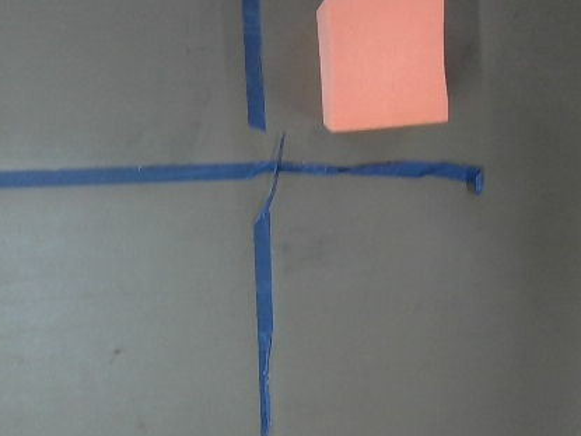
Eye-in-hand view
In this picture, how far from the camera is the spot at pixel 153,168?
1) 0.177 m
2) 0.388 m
2) 0.388 m
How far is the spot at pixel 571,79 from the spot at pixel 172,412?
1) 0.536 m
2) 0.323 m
2) 0.323 m
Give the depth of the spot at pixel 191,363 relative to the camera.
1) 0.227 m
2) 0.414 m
2) 0.414 m
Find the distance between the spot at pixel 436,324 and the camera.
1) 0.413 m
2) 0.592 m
1) 0.413 m
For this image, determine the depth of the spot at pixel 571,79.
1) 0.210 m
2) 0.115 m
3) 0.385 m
3) 0.385 m
